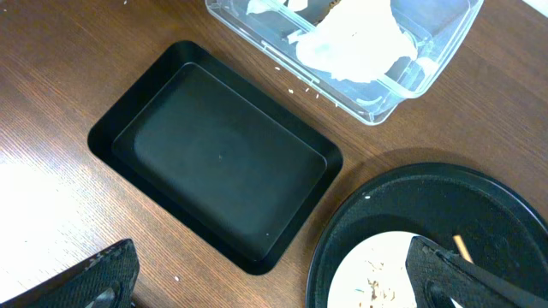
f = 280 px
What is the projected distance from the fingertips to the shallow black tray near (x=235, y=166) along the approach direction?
25.8 cm

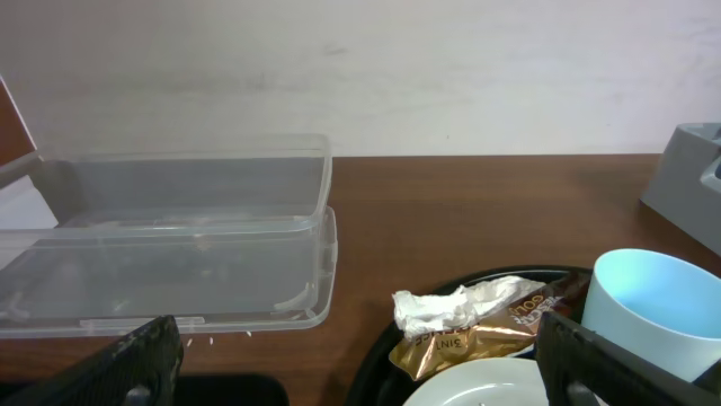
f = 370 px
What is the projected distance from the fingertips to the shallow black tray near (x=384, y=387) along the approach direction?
10.0 cm

